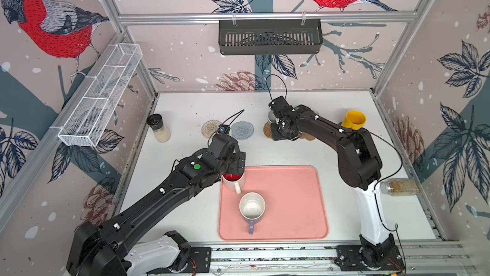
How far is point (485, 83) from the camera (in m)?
0.663
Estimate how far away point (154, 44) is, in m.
1.070
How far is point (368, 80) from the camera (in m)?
1.220
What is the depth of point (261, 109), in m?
1.166
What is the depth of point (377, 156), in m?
0.591
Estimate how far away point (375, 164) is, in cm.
58.8
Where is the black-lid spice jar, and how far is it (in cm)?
(155, 121), 97.4 cm
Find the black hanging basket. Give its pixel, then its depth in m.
(268, 37), 1.073 m
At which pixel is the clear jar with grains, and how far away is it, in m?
(402, 187), 0.850 m
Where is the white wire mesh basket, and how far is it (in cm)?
(125, 57), 93.8 cm
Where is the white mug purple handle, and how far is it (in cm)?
(252, 206), 84.6 cm
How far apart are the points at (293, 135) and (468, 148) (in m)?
0.542
